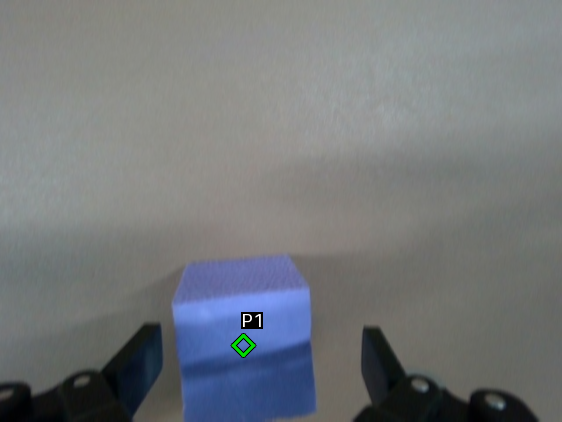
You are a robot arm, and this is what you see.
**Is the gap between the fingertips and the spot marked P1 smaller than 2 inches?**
Yep.

